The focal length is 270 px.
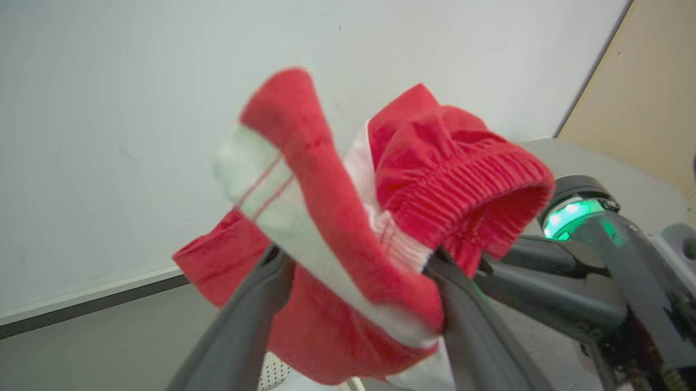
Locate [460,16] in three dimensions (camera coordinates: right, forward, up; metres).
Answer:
(0.287, 0.660, 0.489)

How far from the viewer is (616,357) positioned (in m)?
0.10

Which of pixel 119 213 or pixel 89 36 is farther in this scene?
pixel 119 213

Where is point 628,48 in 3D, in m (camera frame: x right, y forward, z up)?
(1.130, 0.991, 0.640)

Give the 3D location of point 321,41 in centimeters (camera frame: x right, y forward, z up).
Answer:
(-5.3, 52.7, 33.5)

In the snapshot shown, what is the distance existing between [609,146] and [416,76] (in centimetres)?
104.9

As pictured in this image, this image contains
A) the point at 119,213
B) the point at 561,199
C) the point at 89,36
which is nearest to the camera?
the point at 561,199

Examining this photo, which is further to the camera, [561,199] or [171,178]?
[171,178]

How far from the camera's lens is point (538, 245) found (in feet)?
0.41

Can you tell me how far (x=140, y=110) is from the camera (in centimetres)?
43.5

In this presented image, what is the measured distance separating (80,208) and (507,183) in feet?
2.17

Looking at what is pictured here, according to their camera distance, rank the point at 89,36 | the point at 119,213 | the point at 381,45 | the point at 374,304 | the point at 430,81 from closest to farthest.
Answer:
1. the point at 374,304
2. the point at 89,36
3. the point at 119,213
4. the point at 381,45
5. the point at 430,81

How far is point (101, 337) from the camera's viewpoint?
0.54 m

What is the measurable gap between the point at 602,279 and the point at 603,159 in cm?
89.1

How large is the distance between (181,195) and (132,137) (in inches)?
5.69

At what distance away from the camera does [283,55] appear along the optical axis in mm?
505

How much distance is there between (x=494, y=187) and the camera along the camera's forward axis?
0.09 meters

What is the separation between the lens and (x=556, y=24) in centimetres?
86.8

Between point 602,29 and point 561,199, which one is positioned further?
point 602,29

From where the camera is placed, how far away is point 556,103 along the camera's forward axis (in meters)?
1.21

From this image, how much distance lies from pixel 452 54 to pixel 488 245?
78.2 cm

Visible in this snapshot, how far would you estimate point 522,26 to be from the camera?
0.79 metres

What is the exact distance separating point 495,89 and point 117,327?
1.27 m
